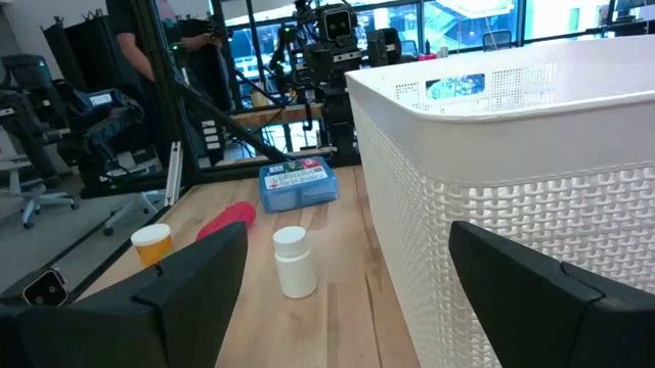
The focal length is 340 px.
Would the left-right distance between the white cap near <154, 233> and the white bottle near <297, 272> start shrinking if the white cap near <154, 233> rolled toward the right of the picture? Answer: yes
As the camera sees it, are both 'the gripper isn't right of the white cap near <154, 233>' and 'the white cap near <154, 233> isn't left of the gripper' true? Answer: no
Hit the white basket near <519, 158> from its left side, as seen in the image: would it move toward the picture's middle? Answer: no
